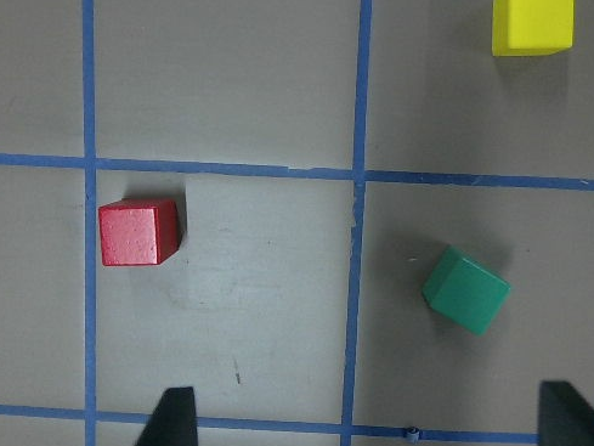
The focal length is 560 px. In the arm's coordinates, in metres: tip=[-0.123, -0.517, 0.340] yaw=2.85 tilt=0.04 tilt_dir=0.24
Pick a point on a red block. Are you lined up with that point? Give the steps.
Red block: at (139, 229)
Going straight down, the gripper lands at: (345, 211)
Offset right in the picture ~ -0.167 m
Offset up in the picture ~ -0.006 m
Picture right, in the arm's axes = (cos(yaw), sin(yaw)) = (cos(2.85), sin(2.85)) = (-0.958, 0.287)
Picture up, in the arm's axes = (-sin(yaw), cos(yaw)) = (-0.287, -0.958)
Move = offset right * picture right + offset up * picture up = -0.167 * (-0.958, 0.287) + (-0.006) * (-0.287, -0.958) = (0.162, -0.042) m
Target = tip + move = (-0.123, -0.517) + (0.162, -0.042) = (0.039, -0.559) m
Length of the move = sqrt(0.162**2 + (-0.042)**2) = 0.167 m
Lined up (within 0.02 m)? 0.167 >= 0.02, so no
